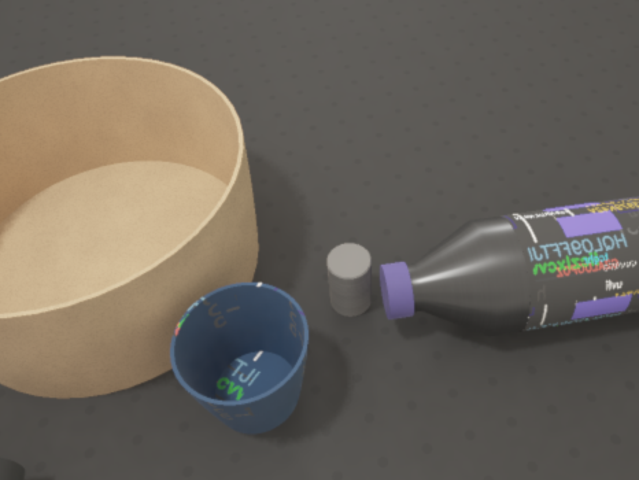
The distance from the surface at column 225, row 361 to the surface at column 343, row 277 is 7.9cm.
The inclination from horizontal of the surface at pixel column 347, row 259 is 0°.
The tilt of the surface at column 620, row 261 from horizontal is 38°.
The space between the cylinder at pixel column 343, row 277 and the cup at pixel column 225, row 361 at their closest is 3.4cm.
